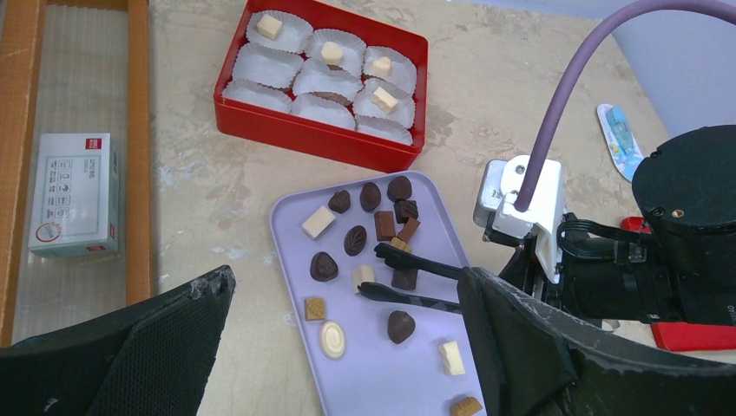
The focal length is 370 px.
The photo places the red box seen at (285,130) at a depth of 43.2 centimetres.
The longest side of the small white box seen at (72,230) is approximately 11.3 centimetres.
The lilac tray seen at (387,380) and the chocolate seen at (323,268) sit about 13.6 centimetres from each other.
Seen from the camera, the lilac tray seen at (387,380) lies at a depth of 38.9 centimetres.
